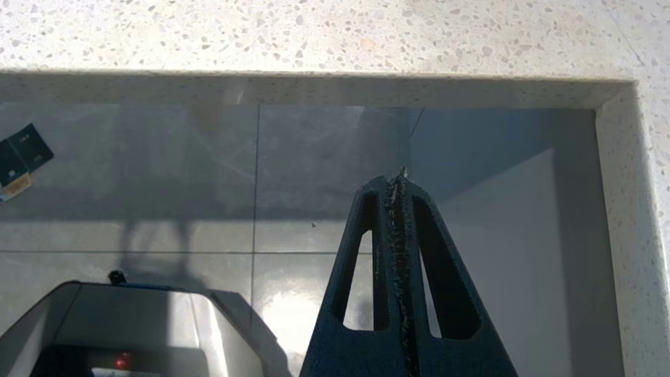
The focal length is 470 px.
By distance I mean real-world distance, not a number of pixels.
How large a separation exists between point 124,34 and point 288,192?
84.6 cm

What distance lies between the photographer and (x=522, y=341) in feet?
1.386

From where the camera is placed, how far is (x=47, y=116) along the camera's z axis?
1.120 metres

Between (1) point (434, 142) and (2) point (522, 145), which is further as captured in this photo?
(1) point (434, 142)

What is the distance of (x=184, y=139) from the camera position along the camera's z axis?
43.66 inches

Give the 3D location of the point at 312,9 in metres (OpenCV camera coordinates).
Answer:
(-0.011, -0.089, 0.240)

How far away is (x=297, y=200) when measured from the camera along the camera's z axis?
1.072 metres

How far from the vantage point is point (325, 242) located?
1047mm

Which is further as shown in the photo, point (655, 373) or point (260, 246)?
point (260, 246)

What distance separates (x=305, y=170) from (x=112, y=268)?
0.475m

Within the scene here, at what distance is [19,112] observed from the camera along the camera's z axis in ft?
3.679

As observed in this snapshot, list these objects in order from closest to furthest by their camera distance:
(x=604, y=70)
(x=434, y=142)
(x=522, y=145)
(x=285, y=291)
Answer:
(x=604, y=70)
(x=522, y=145)
(x=434, y=142)
(x=285, y=291)

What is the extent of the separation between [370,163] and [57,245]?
71.9 cm

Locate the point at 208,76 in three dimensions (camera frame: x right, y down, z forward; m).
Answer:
(-0.061, -0.054, 0.232)

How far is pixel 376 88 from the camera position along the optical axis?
24.1 cm

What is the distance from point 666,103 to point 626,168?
3.6 centimetres

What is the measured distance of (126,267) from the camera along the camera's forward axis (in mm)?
1024

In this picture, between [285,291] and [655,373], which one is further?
[285,291]

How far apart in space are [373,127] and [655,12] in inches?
34.63

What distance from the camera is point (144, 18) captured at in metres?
0.238

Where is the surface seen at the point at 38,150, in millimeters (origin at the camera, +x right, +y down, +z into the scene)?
(-675, -87, 1089)

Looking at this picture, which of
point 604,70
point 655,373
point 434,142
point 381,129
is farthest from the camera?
point 381,129

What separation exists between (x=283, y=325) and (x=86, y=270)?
446mm
